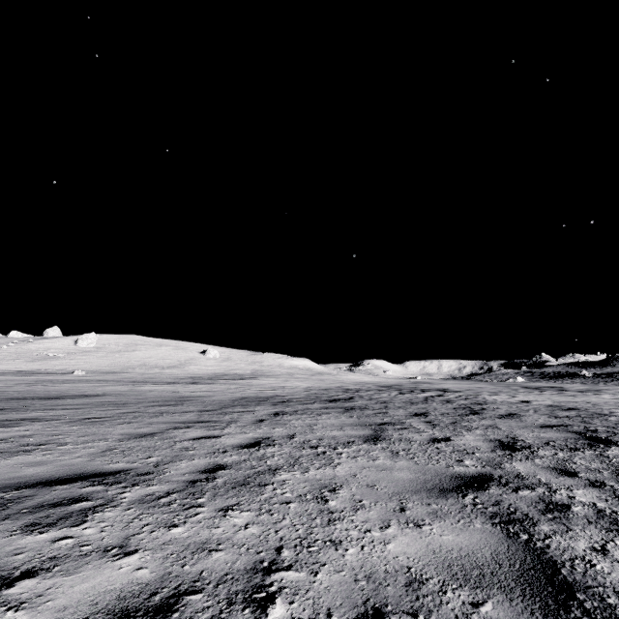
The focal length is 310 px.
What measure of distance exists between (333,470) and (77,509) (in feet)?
7.94

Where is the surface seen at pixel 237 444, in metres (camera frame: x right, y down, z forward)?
(-1.15, 2.15, 4.93)

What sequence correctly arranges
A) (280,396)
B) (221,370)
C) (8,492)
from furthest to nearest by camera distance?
(221,370), (280,396), (8,492)

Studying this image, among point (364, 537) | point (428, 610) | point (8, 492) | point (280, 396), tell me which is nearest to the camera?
point (428, 610)

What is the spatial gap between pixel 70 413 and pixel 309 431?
6.94 metres

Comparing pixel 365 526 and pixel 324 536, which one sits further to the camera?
pixel 365 526

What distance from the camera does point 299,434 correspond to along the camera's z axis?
5816mm

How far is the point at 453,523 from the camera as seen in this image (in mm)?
2312

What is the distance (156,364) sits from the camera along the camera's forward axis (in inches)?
2213

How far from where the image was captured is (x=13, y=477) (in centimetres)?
319

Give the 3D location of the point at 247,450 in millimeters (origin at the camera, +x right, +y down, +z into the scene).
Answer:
(-919, 2073, 4559)

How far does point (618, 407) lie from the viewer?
481 inches

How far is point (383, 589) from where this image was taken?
5.15 ft

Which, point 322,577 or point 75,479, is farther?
point 75,479

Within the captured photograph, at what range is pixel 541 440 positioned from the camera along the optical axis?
5.58 metres

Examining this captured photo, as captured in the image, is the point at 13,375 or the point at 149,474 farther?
the point at 13,375

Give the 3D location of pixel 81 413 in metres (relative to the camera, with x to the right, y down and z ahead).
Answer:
(-6.24, 2.85, 8.48)

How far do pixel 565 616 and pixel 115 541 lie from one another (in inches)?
97.1

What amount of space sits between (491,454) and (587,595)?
10.9ft

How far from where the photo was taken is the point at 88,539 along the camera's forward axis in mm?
1987

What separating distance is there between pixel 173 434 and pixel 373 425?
13.9 ft

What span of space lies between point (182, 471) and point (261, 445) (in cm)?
160

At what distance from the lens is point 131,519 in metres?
2.27
